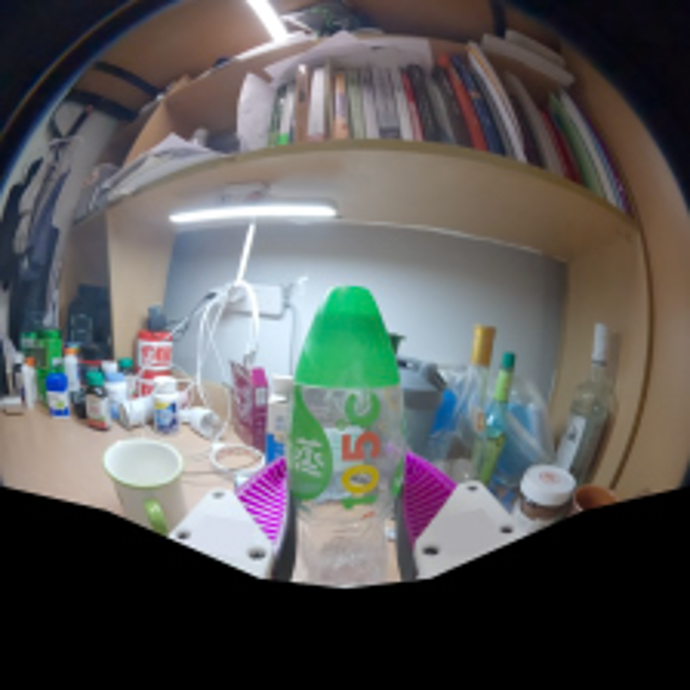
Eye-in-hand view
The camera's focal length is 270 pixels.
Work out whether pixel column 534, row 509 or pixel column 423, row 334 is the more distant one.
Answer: Pixel column 423, row 334
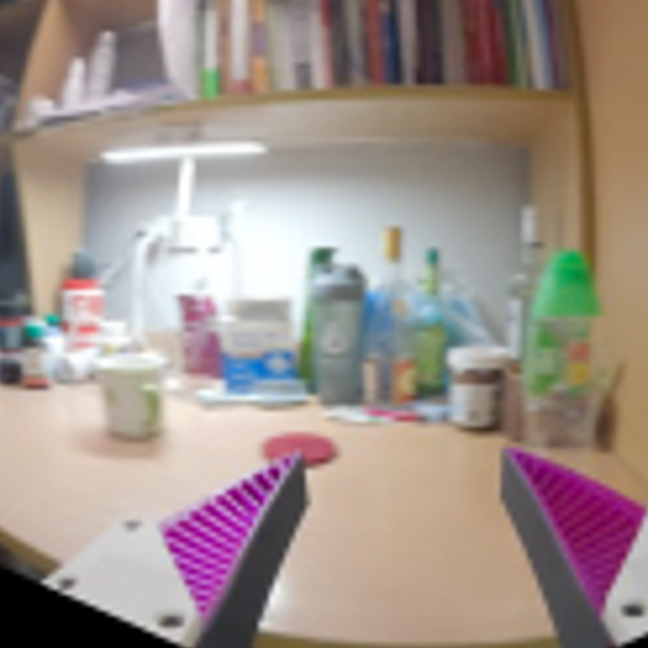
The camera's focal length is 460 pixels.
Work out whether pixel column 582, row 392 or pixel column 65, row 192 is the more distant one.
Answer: Pixel column 65, row 192
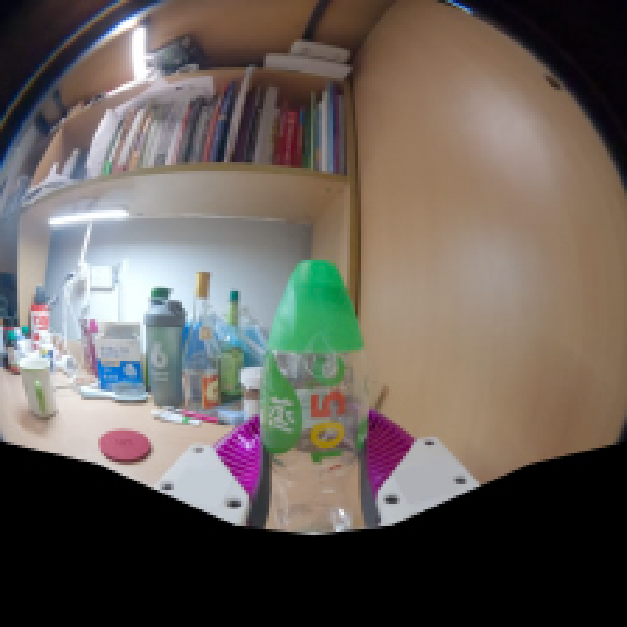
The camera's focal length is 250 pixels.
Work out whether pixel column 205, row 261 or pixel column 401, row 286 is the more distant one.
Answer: Pixel column 205, row 261
